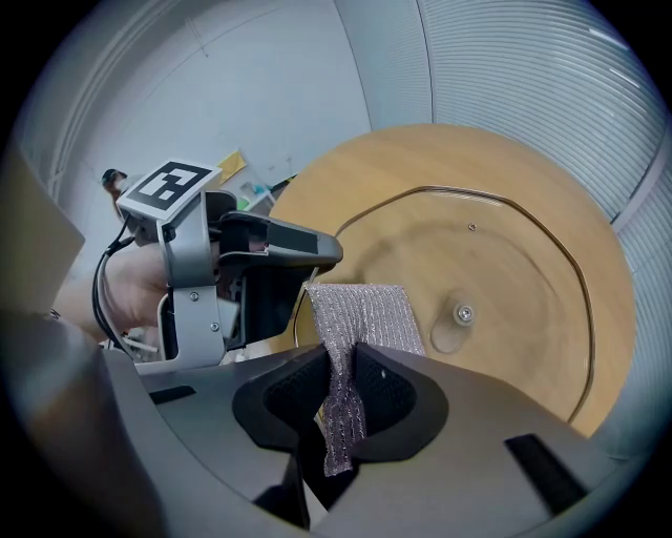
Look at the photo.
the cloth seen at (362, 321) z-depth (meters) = 0.109
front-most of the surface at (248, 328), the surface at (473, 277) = surface at (248, 328)
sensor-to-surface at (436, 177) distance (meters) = 0.285
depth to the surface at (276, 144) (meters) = 1.534
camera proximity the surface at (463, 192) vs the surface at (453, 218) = surface at (463, 192)
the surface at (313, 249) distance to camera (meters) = 0.135
